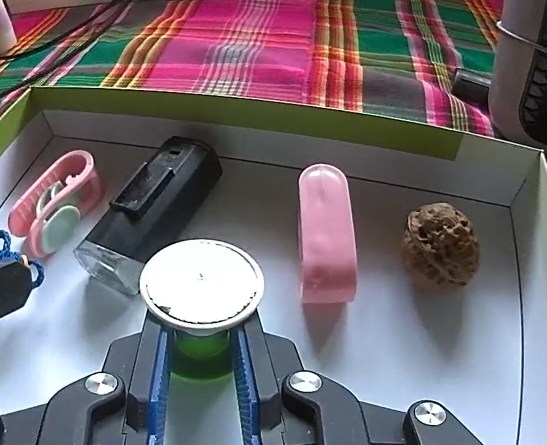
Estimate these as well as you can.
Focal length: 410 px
camera range to the pink clip @ <60, 204>: 149 millimetres
the walnut @ <439, 244> depth: 128 millimetres
measured distance the pink clip @ <60, 204> to the spot at pixel <115, 94>: 56 millimetres
the walnut @ <439, 244> → the pink holder @ <326, 234> length: 38 millimetres
nearer item, the spot at pixel <115, 94> vs the pink holder @ <326, 234>: The pink holder @ <326, 234>
the spot at pixel <461, 145> depth from viewpoint: 149 millimetres
